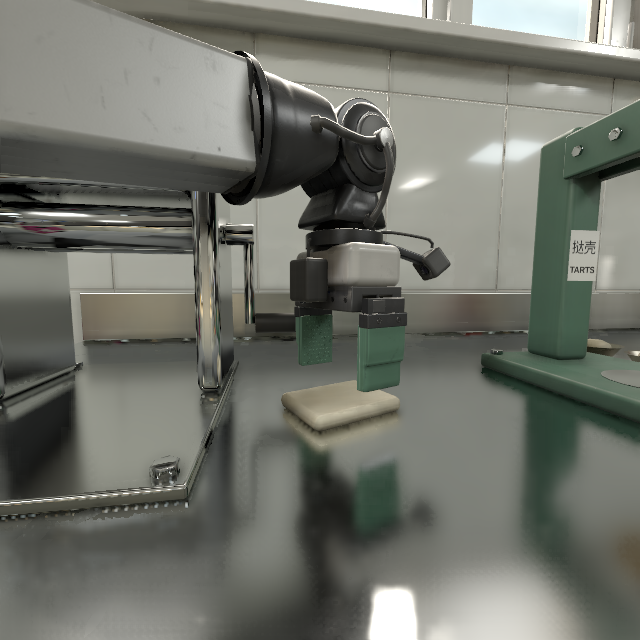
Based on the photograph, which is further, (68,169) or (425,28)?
(425,28)

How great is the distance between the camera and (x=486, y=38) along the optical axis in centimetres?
69.5

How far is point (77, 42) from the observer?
142 millimetres

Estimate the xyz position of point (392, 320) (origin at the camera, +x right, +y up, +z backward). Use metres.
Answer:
(0.056, 0.000, -0.246)

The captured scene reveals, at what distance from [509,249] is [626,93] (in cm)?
51.3

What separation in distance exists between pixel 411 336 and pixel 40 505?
676 mm

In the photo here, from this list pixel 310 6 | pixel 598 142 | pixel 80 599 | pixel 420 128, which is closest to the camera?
pixel 80 599

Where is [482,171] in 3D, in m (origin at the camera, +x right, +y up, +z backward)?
(0.402, 0.368, -0.787)

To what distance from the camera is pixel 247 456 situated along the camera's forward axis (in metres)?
0.21

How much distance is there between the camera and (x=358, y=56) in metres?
0.71

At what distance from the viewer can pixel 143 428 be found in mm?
233

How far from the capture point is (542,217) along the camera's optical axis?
41.5cm

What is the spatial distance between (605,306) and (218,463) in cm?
107.2

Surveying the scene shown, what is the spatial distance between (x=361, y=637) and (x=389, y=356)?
17.0 cm

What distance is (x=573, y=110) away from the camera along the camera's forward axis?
2.658ft

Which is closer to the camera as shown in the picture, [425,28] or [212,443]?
[212,443]

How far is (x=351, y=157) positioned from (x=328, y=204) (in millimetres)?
38

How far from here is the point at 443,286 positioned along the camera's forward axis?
2.628 ft

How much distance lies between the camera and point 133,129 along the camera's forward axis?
0.516 ft

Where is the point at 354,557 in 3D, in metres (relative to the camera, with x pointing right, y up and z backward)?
(0.014, -0.098, -0.131)

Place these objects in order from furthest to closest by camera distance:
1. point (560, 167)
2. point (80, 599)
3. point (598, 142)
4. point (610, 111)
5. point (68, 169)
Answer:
point (610, 111) → point (560, 167) → point (598, 142) → point (68, 169) → point (80, 599)

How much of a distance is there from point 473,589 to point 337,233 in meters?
0.22

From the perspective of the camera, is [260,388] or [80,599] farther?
[260,388]
